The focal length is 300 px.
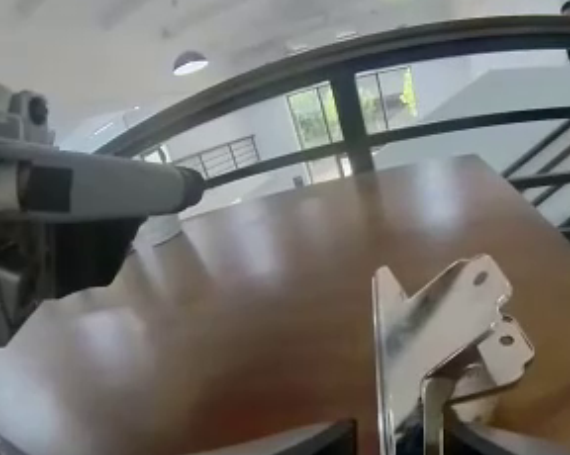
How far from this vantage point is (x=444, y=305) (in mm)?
112

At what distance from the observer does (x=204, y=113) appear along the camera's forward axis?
0.831 meters

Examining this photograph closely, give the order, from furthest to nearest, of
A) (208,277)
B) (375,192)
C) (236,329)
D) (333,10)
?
(333,10) → (375,192) → (208,277) → (236,329)

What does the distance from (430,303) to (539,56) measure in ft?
11.792

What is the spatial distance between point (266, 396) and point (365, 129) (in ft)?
2.186

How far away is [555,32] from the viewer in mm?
441

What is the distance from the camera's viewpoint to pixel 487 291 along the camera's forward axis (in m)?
0.101

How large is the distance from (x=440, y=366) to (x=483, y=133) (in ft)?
7.307

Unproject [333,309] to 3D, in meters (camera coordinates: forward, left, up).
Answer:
(0.207, -0.032, -0.058)

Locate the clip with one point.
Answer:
(426, 357)

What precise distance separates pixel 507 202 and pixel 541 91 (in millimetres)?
2192

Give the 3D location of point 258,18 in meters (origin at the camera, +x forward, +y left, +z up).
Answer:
(5.616, 0.755, 3.999)

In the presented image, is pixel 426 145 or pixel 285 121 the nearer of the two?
pixel 426 145

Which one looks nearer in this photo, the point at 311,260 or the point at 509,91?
the point at 311,260

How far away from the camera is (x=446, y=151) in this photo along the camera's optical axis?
6.222ft

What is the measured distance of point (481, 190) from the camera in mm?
315

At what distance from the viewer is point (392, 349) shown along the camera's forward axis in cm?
11.6

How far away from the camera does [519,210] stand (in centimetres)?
23.4

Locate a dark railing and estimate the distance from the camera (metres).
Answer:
(567, 48), 0.454 metres
